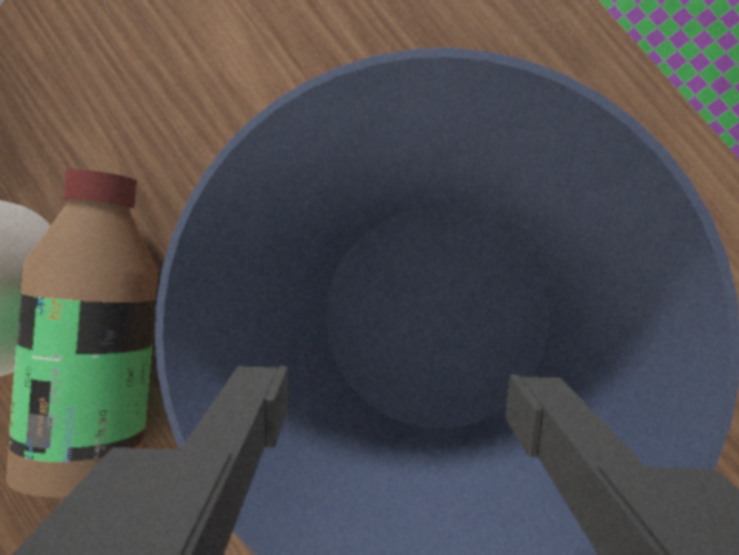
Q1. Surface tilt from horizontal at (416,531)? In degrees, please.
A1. Roughly 68 degrees

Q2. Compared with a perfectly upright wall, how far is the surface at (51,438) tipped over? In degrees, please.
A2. Roughly 74 degrees

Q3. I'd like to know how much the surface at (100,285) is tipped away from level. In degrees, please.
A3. Roughly 45 degrees

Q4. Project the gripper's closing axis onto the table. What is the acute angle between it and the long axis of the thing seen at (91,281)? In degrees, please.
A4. Roughly 87 degrees

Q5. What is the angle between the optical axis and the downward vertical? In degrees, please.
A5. Roughly 11 degrees

